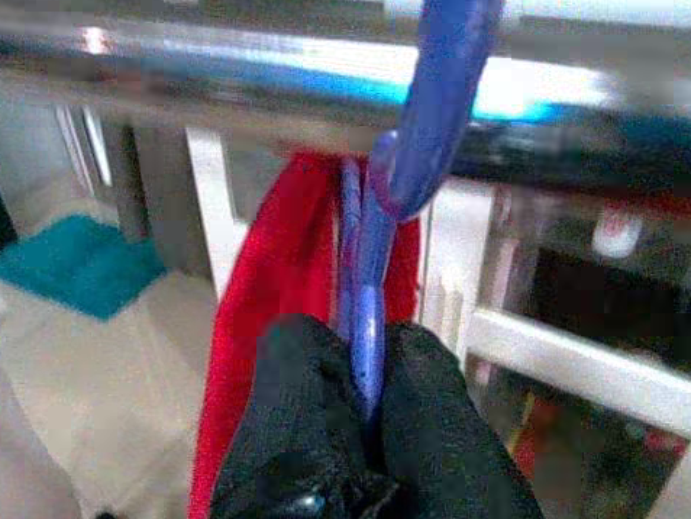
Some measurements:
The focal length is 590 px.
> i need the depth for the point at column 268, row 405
approximately 7 cm
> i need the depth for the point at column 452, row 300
approximately 70 cm
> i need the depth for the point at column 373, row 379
approximately 8 cm
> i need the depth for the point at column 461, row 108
approximately 6 cm
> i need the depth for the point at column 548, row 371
approximately 71 cm
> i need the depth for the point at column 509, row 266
approximately 67 cm
